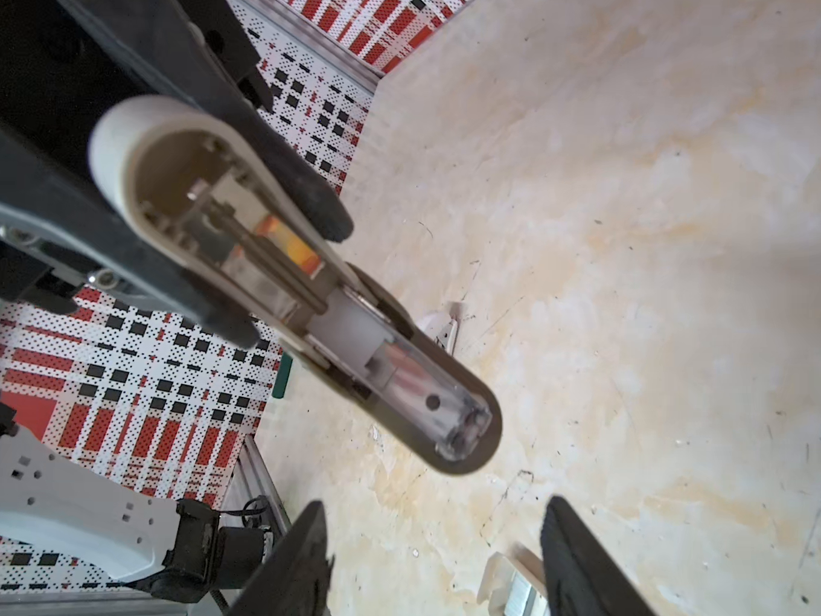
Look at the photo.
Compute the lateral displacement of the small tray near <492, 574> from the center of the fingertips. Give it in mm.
Something like 38 mm right.

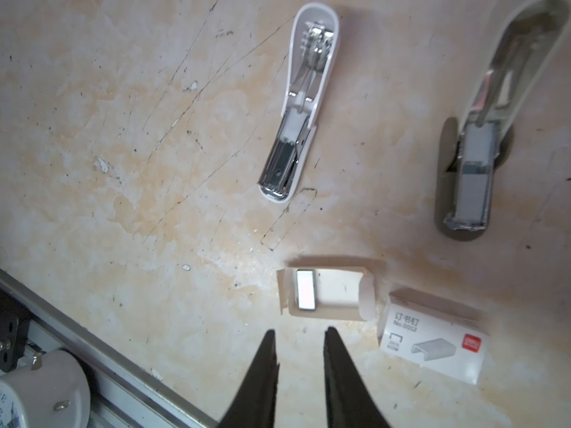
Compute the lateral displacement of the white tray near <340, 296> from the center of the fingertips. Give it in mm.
Something like 31 mm right.

